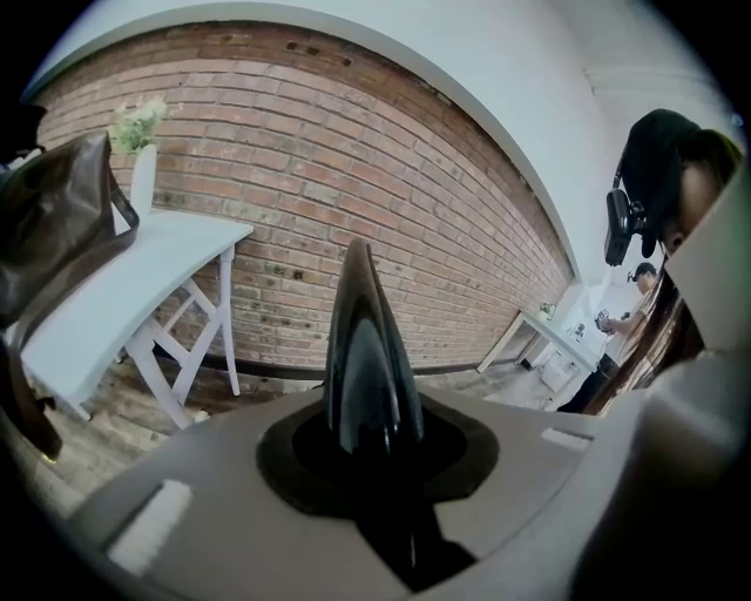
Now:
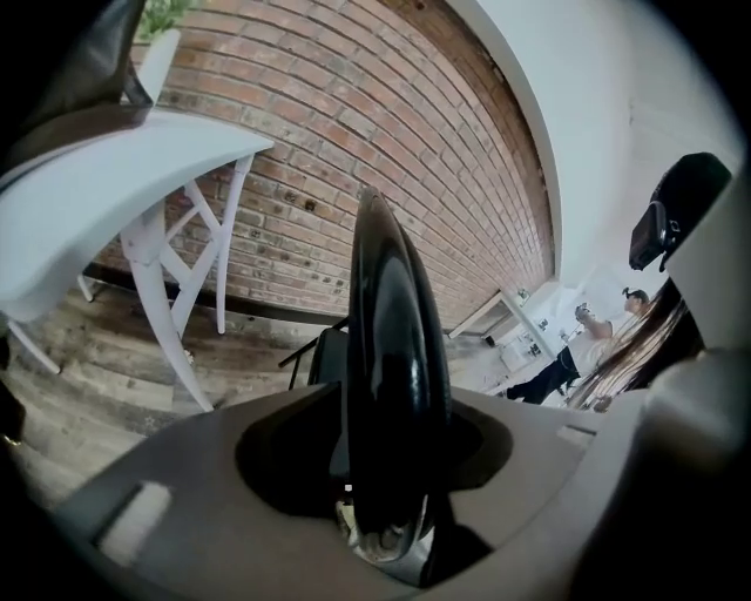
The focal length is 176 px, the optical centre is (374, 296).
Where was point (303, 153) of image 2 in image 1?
[280, 231]
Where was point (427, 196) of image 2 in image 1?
[408, 241]
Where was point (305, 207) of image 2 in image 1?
[294, 276]
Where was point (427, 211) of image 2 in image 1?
[413, 255]
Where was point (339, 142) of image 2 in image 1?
[310, 215]
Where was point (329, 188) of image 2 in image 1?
[311, 256]
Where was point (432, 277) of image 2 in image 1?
[439, 316]
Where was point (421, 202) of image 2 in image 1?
[404, 248]
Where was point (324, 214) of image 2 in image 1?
[312, 279]
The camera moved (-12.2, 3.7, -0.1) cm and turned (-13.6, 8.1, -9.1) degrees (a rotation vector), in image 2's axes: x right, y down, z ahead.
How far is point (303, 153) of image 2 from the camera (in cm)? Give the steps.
Same point in image 1: (280, 231)
Lens distortion: too large to triangulate
Depth ~ 40.9 cm
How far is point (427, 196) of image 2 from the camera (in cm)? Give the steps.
Same point in image 1: (408, 241)
Lens distortion: too large to triangulate
Depth ~ 63.5 cm
